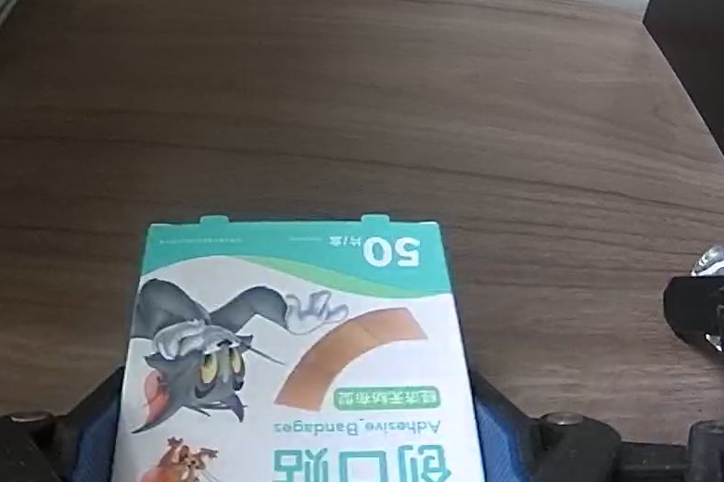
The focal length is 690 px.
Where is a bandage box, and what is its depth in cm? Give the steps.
Pixel: (298, 423)
Edge pixels: (121, 407), (473, 408)
Size in the image = sqrt((473 - 121)^2 + (408 - 407)^2) = 352 px
Real size ≈ 6.6 cm
Depth = focal length * real size / size in the image = 690 * 6.6 / 352 = 12.9 cm
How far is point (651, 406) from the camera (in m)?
0.187
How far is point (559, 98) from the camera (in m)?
0.297
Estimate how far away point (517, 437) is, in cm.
11.0
